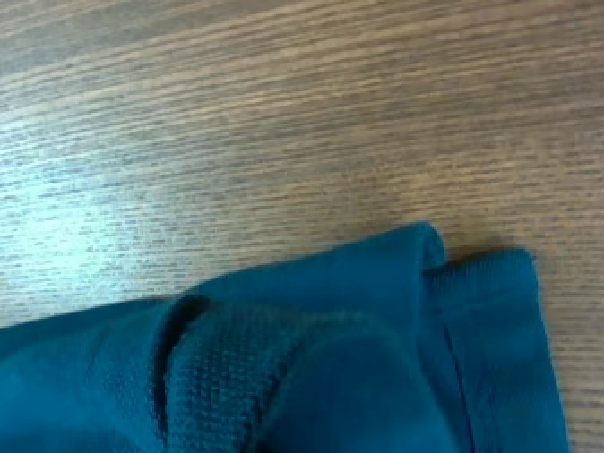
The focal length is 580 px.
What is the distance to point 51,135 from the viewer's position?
193 mm

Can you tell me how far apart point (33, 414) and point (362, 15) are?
161 millimetres

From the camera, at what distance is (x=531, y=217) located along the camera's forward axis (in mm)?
160

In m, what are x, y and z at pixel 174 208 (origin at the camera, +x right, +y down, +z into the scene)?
(-0.041, -0.006, 0.183)

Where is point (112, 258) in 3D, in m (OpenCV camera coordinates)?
(-0.064, 0.011, 0.189)

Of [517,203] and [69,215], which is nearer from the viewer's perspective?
[517,203]

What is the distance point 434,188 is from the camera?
16.5 centimetres

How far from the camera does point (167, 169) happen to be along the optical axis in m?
0.184

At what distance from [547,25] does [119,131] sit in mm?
126

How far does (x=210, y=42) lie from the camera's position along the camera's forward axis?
0.587 feet

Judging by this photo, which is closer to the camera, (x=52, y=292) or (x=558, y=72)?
(x=558, y=72)

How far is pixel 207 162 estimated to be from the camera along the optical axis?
7.10 inches

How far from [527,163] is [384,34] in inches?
2.03

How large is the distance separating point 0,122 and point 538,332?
18.5cm

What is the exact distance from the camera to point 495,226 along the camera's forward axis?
0.162 metres

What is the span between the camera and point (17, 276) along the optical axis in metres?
0.198

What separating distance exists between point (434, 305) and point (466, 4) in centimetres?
8.0

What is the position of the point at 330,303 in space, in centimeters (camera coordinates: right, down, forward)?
(0.7, 2.1, 16.2)

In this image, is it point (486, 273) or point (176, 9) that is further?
point (176, 9)

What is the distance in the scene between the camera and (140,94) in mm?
185

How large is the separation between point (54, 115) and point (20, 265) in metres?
0.055
